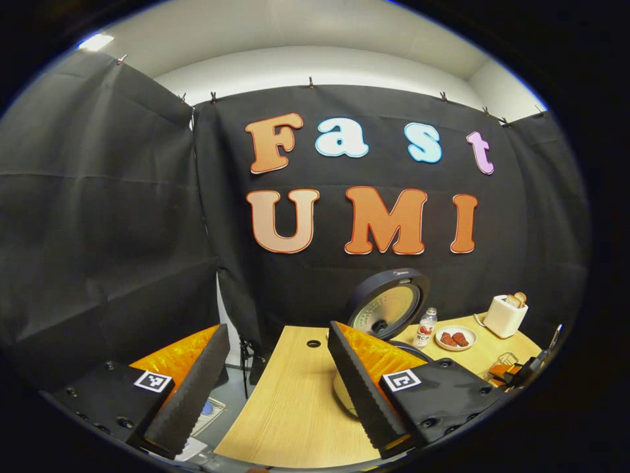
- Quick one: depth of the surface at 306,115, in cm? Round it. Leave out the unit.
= 84
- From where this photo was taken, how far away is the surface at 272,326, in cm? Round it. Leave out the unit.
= 105
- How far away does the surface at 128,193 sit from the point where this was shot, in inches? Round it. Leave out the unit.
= 18
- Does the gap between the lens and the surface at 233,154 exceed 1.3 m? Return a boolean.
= False
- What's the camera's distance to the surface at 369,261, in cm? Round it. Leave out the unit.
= 89
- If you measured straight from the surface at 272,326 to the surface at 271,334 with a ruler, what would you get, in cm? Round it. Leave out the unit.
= 7
